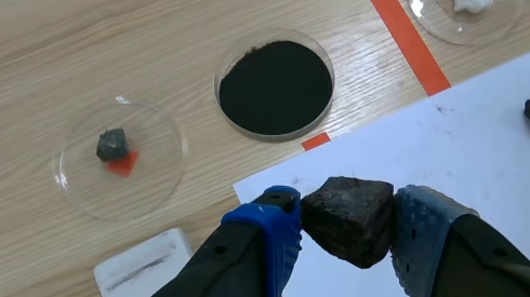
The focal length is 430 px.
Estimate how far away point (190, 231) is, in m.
0.293
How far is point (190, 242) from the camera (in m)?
0.291
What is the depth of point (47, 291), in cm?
28.3
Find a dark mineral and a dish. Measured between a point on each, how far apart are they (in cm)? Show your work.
Dark mineral: at (347, 214), depth ~ 13.5 cm
Dish: at (224, 66), depth ~ 32.4 cm
Gap across the image ~ 13.6 cm
Depth gap = 32.4 - 13.5 = 18.9 cm
Straight-line distance = sqrt(gap across the image**2 + depth gap**2) = sqrt(13.6**2 + 18.9**2) = 23.3 cm
